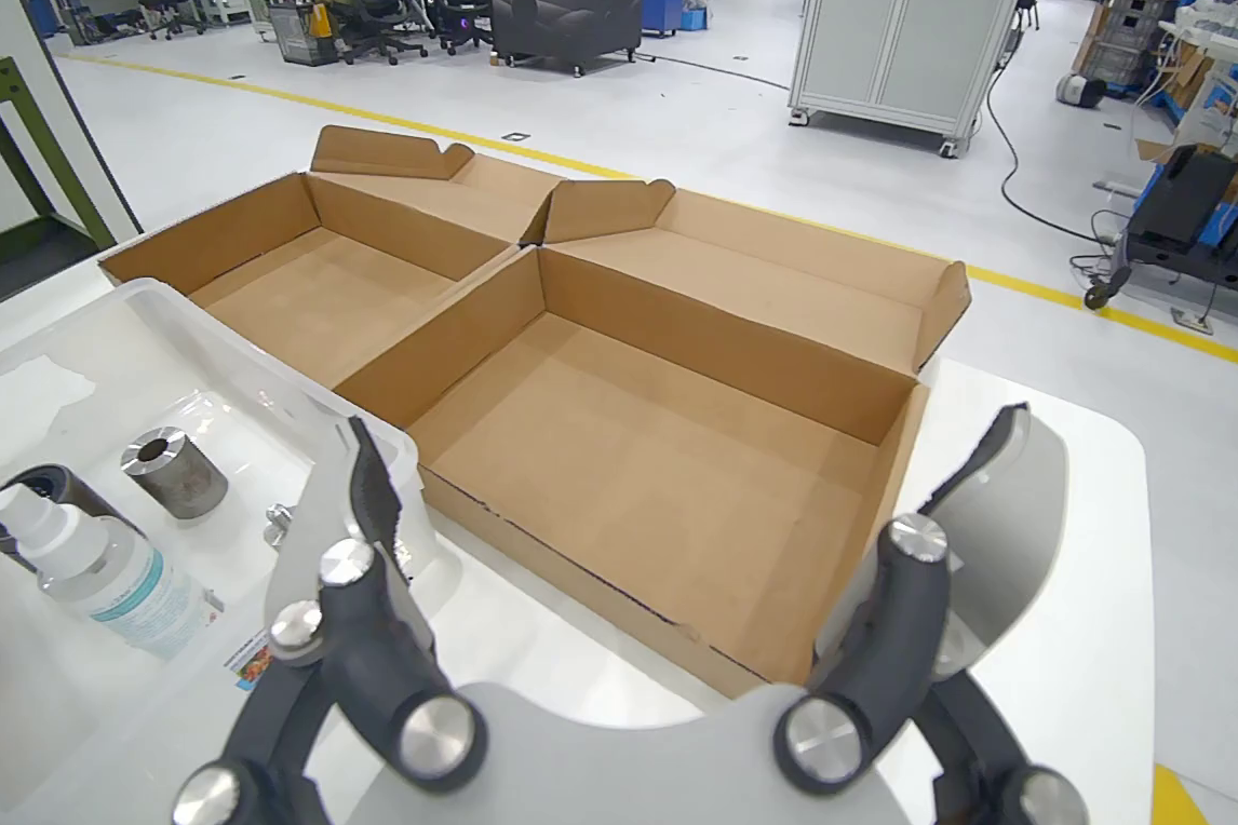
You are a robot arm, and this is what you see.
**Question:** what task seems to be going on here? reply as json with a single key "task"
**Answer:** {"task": "moving items from a plastic bin into cardboard boxes"}

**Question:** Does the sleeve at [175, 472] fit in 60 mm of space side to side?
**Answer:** Yes

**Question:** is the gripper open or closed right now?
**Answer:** wide open

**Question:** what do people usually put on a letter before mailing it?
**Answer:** a postage stamp

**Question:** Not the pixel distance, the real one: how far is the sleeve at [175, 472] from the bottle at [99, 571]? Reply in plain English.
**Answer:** That's roughly 105 mm.

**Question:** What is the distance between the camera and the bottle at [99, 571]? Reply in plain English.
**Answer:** 220 mm, roughly.

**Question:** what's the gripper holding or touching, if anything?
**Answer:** it doesn't seem to be holding anything.

